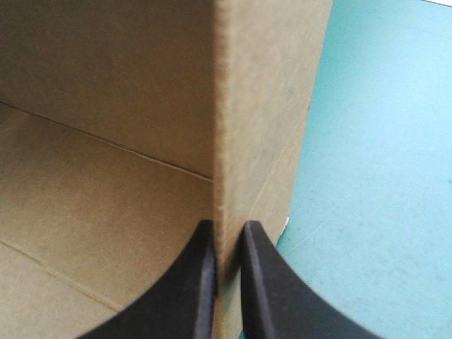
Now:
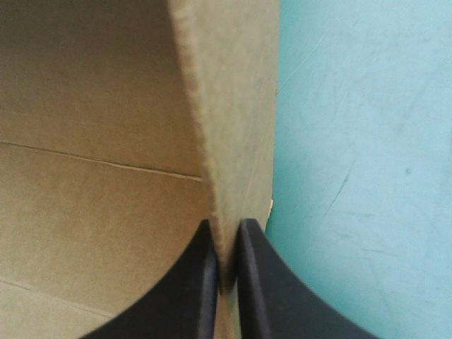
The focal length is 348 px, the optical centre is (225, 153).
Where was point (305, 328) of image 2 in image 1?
on the gripper
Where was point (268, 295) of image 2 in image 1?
on the gripper
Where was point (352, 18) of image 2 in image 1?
[358, 221]
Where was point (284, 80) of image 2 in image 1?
hidden
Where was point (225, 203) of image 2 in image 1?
moved
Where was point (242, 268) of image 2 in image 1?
on the gripper
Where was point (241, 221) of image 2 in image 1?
moved
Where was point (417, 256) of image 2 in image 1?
out of view
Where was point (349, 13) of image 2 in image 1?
[357, 215]
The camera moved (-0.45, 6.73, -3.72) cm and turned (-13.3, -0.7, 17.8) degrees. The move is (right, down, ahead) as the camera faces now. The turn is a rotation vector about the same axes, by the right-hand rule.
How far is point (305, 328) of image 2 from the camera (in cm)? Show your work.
Same point in image 1: it moves with the camera, so can't triangulate
Depth by eye ≈ 6.2 cm
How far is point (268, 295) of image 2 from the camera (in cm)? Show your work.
Same point in image 1: it moves with the camera, so can't triangulate
Depth by eye ≈ 7.5 cm
